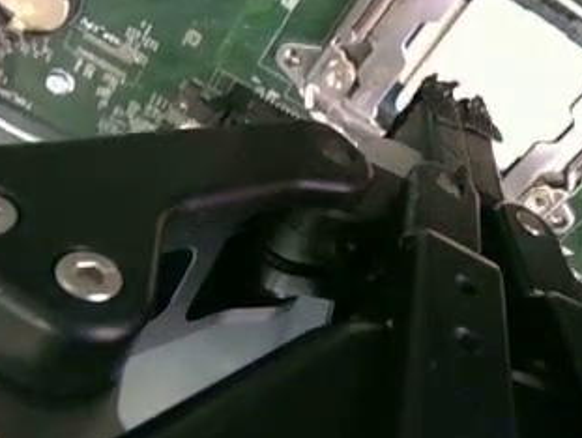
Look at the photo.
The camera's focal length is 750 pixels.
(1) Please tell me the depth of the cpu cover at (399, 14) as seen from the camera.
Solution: 183 mm
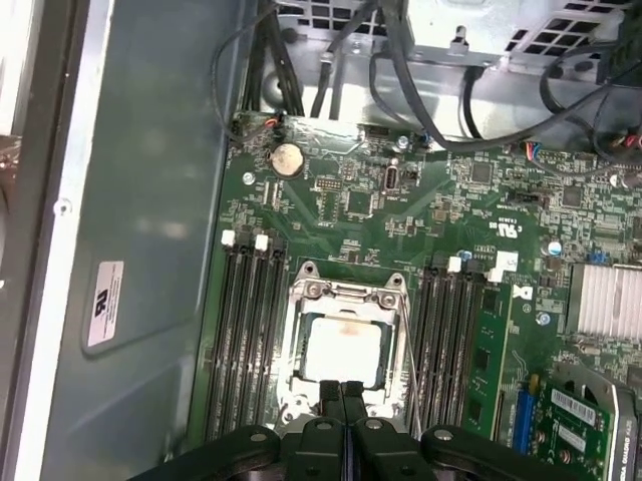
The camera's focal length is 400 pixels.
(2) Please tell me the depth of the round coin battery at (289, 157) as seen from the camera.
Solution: 249 mm
